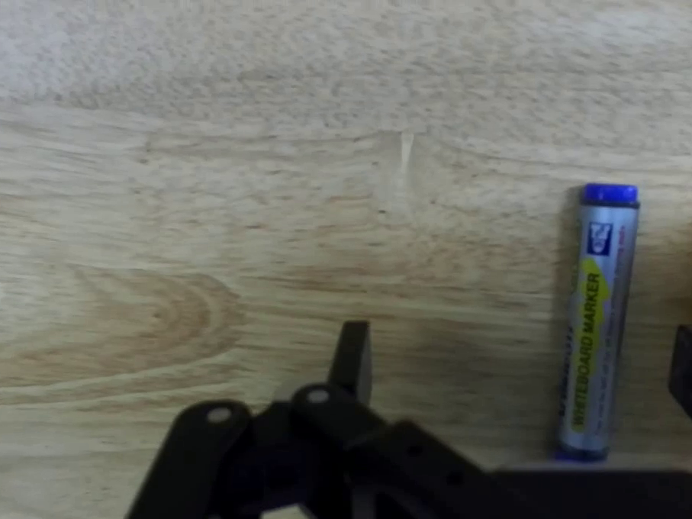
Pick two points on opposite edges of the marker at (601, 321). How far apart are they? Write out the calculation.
Physical size ≈ 1.7 cm
Opposite edges: (569, 319), (623, 324)
Apparent size = √((623 − 569)² + (324 − 319)²) = 54 px
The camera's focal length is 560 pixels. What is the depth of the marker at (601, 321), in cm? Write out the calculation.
Distance from the camera = focal length × physical size ÷ apparent size = 560 × 1.7 ÷ 54 = 17.6 cm
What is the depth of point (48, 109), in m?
0.177
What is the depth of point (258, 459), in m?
0.110
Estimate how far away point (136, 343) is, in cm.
19.2
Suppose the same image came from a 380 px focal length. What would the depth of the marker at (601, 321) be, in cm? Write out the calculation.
Distance from the camera = focal length × physical size ÷ apparent size = 380 × 1.7 ÷ 54 = 12.0 cm
